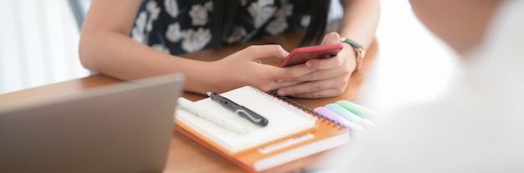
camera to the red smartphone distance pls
1.7 m
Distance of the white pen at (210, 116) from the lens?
1.6 m
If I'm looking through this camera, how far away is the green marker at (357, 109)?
1.7 m
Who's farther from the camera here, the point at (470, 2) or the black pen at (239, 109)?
the black pen at (239, 109)
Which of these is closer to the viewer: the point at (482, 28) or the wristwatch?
the point at (482, 28)
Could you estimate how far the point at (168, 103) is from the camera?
1.4 m
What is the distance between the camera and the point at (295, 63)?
1.8 m
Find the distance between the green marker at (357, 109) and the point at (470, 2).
0.5 m
